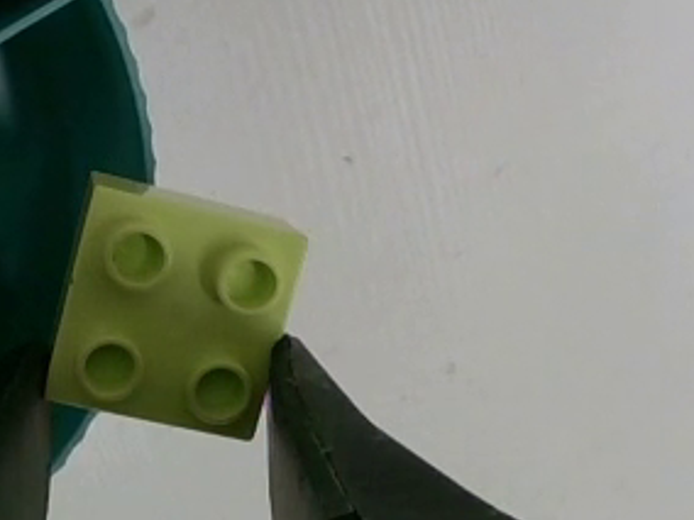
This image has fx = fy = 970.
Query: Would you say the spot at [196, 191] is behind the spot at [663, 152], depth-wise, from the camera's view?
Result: no
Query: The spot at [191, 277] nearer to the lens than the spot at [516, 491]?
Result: yes
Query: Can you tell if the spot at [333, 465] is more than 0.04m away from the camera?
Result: yes
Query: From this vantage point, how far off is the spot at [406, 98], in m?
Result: 0.302m
